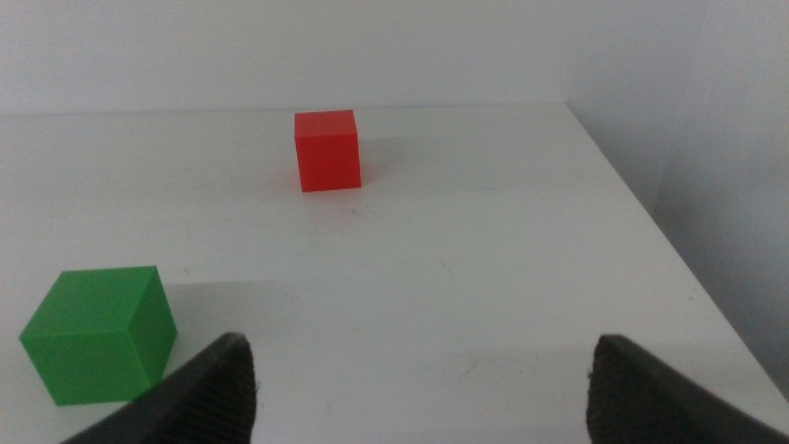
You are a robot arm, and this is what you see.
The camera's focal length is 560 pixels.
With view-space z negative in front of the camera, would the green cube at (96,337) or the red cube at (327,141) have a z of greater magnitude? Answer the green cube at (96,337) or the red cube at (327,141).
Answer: the red cube
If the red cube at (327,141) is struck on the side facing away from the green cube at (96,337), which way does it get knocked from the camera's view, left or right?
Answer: left
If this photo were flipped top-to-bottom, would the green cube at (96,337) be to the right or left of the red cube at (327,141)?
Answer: left
